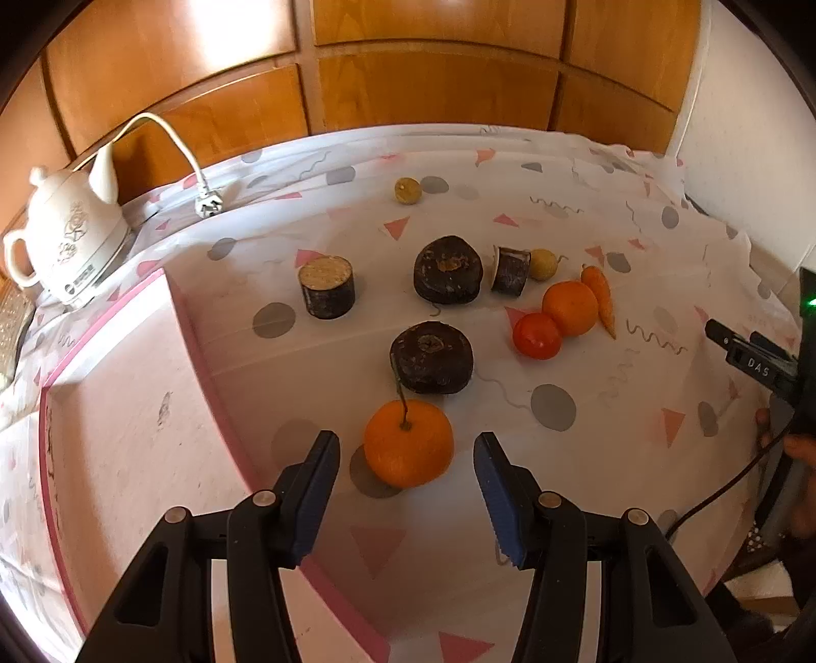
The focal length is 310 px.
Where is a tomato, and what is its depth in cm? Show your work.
Pixel: (537, 335)
Opposite edges: (531, 312), (542, 360)
Size in the image = √((542 - 531)² + (360 - 312)²) = 49 px
Real size ≈ 2.9 cm
Depth = focal length × real size / size in the image = 310 × 2.9 / 49 = 18.3 cm
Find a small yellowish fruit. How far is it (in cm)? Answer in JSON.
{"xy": [543, 264], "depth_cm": 21.3}
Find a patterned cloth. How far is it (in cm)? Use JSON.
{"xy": [587, 459], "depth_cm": 14.6}
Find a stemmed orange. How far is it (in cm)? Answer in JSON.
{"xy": [408, 442], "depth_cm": 12.3}
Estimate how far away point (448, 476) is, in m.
0.145
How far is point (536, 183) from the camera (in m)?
0.305
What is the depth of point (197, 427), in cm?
15.2
